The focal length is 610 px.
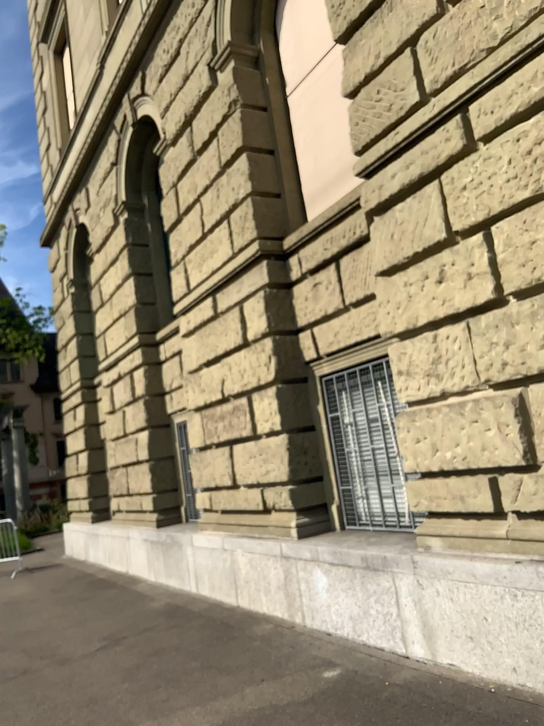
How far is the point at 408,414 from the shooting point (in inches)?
177

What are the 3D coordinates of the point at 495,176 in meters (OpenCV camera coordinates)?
(1.38, -1.09, 3.74)

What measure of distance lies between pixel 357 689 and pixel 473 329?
2.43 metres

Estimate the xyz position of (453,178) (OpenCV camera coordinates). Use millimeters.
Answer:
(1208, -1166, 4047)

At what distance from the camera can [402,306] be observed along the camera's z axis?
448cm

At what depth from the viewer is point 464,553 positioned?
3984 mm

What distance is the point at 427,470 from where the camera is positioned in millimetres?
4273

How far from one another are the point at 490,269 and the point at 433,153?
99 centimetres

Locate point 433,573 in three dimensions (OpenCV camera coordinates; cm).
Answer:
(111, 148, 416)

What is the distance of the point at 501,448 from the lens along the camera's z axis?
3.74 m

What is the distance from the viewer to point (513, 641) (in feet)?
11.4

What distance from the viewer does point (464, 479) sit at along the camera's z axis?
4004 millimetres

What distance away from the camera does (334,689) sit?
398cm

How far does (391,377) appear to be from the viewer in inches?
183
